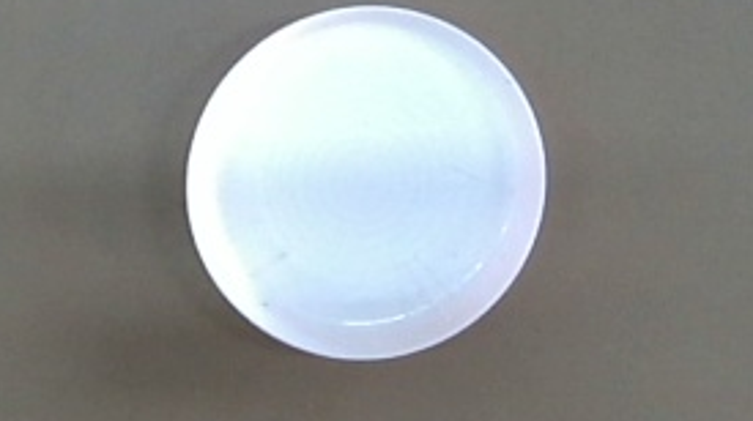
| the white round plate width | 18.3 centimetres. |
